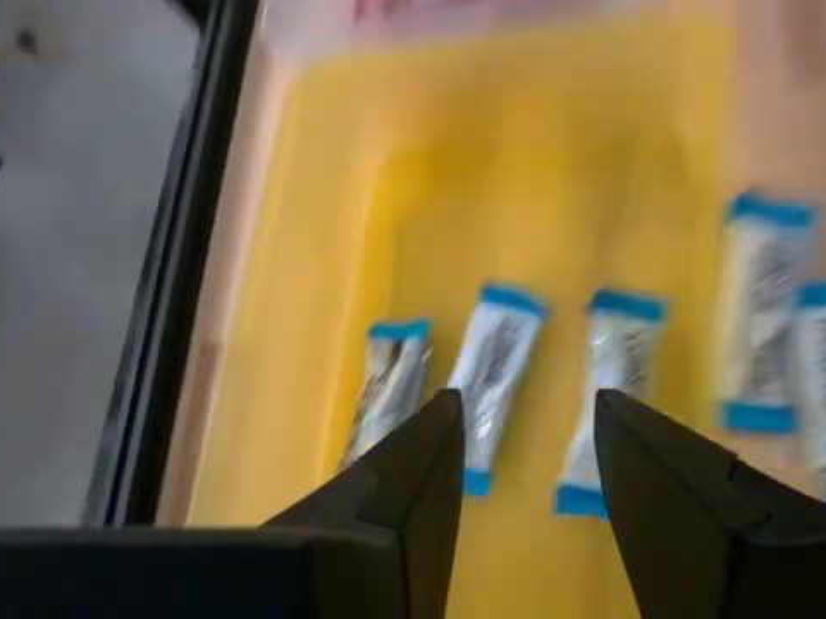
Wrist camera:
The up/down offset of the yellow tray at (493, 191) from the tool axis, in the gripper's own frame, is 0.02m up.
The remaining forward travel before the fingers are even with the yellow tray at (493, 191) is 0.19m.
